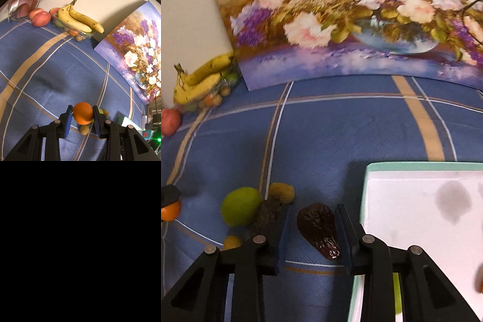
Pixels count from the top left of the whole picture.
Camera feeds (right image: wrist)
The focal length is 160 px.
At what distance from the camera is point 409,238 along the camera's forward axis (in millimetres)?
129

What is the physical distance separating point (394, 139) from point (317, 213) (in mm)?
126

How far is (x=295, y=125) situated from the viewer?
8.73 inches

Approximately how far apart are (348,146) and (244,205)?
133 mm

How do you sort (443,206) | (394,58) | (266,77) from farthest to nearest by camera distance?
1. (266,77)
2. (394,58)
3. (443,206)

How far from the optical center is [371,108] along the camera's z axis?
8.56 inches

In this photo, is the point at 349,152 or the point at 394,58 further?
the point at 394,58

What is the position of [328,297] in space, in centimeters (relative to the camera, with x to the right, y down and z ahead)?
(0.9, 12.8, 11.4)

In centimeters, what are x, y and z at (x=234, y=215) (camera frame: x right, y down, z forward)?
(-8.7, 5.5, 14.0)

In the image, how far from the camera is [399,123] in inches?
7.65

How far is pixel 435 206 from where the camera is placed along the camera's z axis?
0.455ft

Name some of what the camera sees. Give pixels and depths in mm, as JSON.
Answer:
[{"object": "yellow-brown fruit", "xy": [282, 192], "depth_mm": 157}, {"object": "spiky brown fruit", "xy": [266, 214], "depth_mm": 139}, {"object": "dark wrinkled fruit", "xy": [320, 230], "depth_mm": 130}, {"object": "green pear-like fruit", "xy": [240, 206], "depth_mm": 143}]

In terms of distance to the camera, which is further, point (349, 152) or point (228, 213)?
point (349, 152)

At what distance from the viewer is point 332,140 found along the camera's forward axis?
0.650ft

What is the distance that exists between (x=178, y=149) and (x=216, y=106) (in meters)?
0.136

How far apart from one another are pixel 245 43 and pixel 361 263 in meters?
0.352

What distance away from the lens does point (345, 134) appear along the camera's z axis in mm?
200

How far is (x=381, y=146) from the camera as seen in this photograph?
183 millimetres
